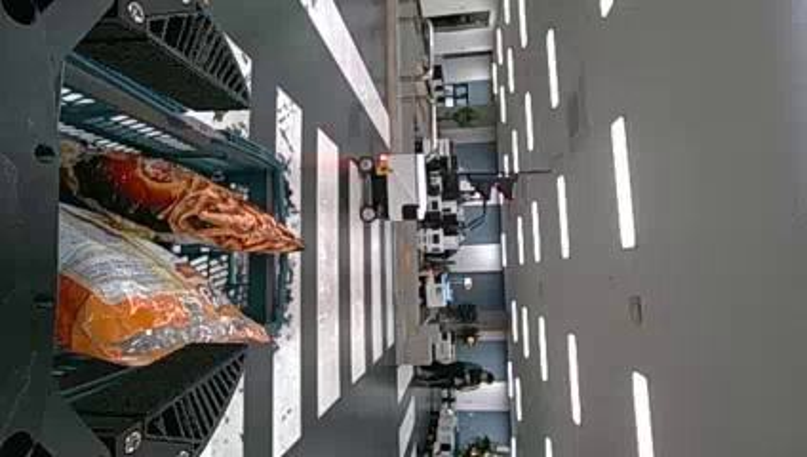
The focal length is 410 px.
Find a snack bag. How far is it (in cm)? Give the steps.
Position in the image: (164, 204)
Opposite edges: (172, 243), (187, 170)
Size in the image = √((187 - 172)² + (243 - 170)²) = 75 px
Actual size ≈ 6.0 cm
Depth = focal length · actual size / size in the image = 410 · 6.0 / 75 = 32.8 cm
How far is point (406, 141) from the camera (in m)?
7.477
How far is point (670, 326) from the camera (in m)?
3.197
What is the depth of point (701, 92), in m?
2.699
